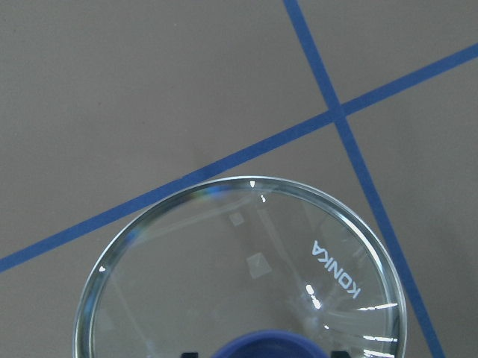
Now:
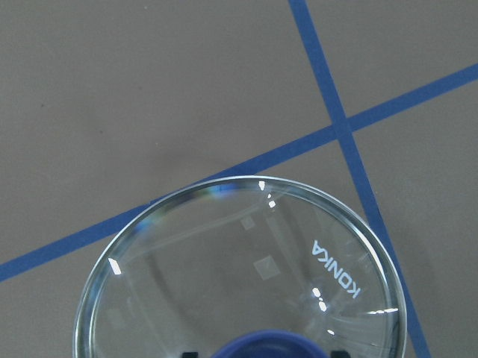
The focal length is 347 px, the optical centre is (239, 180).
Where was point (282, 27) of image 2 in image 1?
[283, 33]
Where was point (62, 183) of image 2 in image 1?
[114, 166]
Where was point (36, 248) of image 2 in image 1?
[96, 217]
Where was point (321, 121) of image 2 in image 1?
[318, 108]
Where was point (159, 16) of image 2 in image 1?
[185, 31]
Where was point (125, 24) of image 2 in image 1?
[158, 39]
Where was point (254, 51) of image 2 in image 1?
[261, 54]
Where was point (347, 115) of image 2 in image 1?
[341, 102]
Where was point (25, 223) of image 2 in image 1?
[86, 198]
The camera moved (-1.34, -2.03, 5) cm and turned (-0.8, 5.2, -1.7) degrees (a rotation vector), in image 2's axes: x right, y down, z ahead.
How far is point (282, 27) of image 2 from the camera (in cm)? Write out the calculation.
In image 1: (283, 33)
Lens distortion: small
Corrected for the turn = (283, 33) rotated by (0.8, -5.2, 1.7) degrees = (256, 29)
Parallax in x = 256 − 282 = -26 px
Pixels from centre = 256 − 239 = 17 px
Depth = (focal length × move right − pixels from centre × move ahead) ÷ parallax = (347 × (-1.34) − 17 × 5) ÷ (-26) = (-464.98 − 85) ÷ (-26) = -549.98 ÷ (-26) = 21.2 cm
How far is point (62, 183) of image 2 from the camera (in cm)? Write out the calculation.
In image 1: (114, 166)
Lens distortion: small
Corrected for the turn = (114, 166) rotated by (0.8, -5.2, 1.7) degrees = (78, 156)
Parallax in y = 156 − 183 = -27 px
Pixels from centre = 156 − 180 = -24 px
Depth = (focal length × move down − pixels from centre × move ahead) ÷ parallax = (347 × (-2.03) − (-24) × 5) ÷ (-27) = (-704.41 − (-120)) ÷ (-27) = -584.41 ÷ (-27) = 21.6 cm
